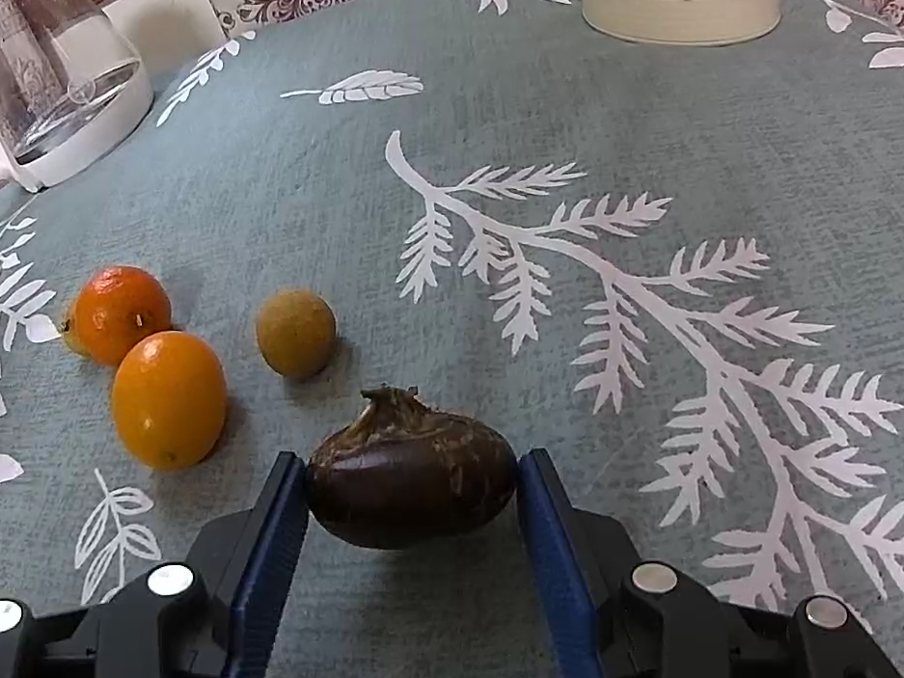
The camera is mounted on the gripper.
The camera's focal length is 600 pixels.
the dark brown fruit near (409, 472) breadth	3.7 cm
